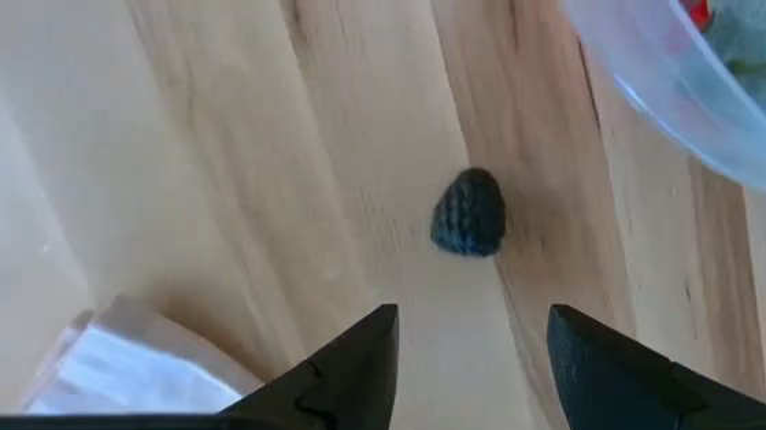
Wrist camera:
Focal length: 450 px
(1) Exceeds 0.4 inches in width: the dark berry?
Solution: Yes
